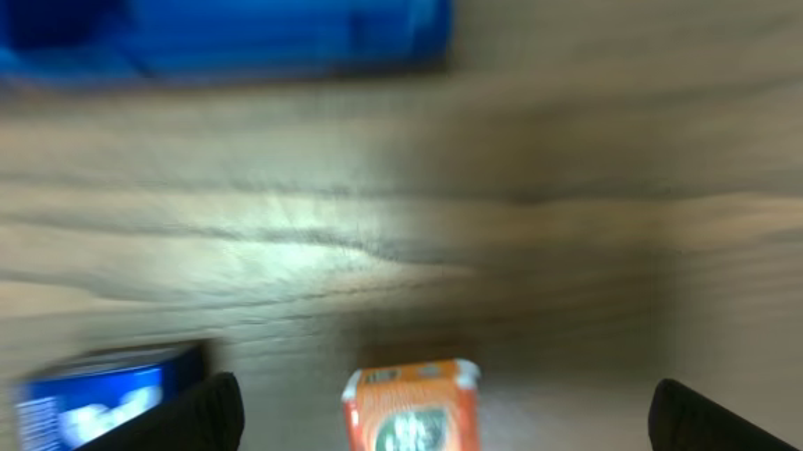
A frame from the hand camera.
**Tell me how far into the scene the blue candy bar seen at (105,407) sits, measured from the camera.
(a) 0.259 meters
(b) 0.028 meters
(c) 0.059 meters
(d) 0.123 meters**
(d)

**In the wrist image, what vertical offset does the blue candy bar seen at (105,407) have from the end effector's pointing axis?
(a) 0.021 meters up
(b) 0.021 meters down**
(b)

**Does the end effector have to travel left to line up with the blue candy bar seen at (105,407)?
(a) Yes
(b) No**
(a)

